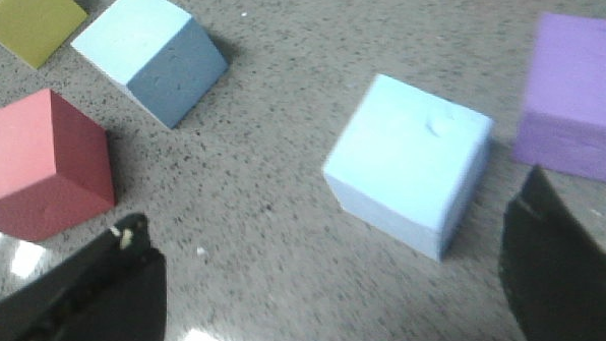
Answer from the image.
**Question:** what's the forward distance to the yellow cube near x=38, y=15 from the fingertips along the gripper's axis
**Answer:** about 28.0 cm

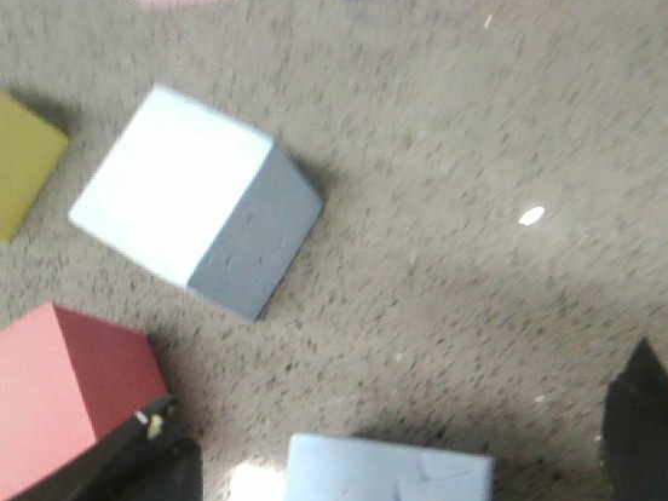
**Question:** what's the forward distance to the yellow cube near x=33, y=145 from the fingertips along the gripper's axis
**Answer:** about 19.4 cm

